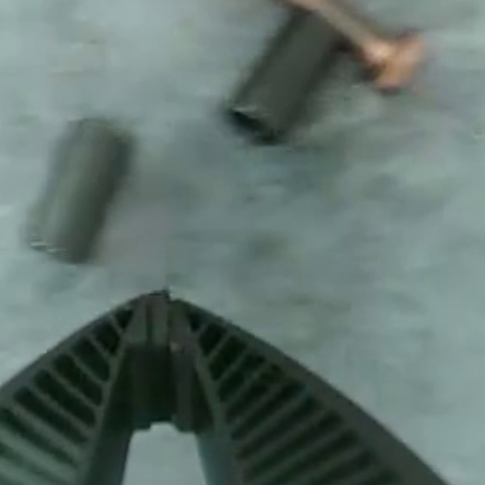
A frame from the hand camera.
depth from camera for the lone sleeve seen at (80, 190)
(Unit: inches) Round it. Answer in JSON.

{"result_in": 8}

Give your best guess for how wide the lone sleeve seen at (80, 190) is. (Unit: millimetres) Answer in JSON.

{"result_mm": 18}

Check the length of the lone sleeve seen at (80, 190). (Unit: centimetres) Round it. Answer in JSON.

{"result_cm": 4}

